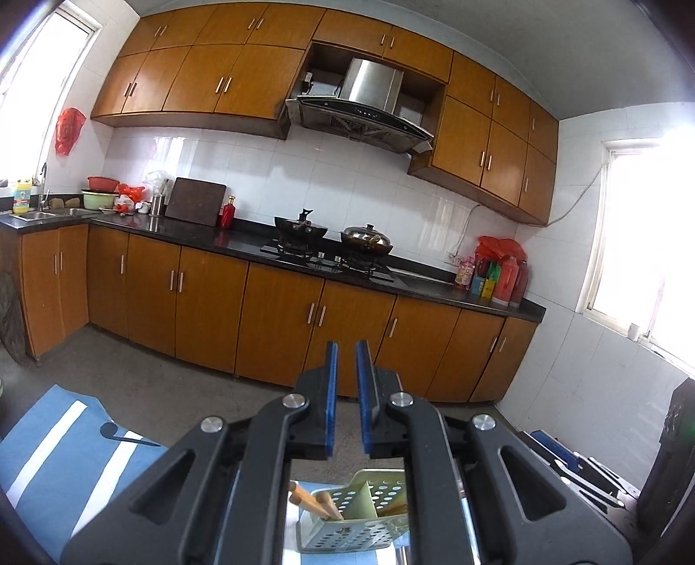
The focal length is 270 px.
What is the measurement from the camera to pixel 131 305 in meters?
1.157

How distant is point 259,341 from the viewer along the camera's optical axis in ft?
4.285

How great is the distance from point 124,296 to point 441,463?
5.566ft

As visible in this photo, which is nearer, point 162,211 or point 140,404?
point 140,404

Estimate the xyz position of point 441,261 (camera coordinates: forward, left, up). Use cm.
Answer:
(191.5, -71.0, 16.8)

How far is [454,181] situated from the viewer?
1539 millimetres

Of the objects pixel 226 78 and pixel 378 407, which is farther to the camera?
pixel 226 78

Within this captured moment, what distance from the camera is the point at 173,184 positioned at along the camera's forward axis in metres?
1.509

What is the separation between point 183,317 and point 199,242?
0.414 metres

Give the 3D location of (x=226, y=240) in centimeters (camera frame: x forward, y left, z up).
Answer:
(130.2, 63.5, 22.7)

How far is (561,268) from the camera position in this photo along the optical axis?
4.617 feet

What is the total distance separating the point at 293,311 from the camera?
1287 mm

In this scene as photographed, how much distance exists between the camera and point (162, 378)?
1125 millimetres

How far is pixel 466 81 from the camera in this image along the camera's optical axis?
1254 millimetres

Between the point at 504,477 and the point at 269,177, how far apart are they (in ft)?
6.039

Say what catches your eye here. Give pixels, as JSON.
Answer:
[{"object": "caddy", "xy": [369, 522]}]

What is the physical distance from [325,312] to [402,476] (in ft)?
3.552

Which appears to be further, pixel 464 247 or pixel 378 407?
pixel 464 247
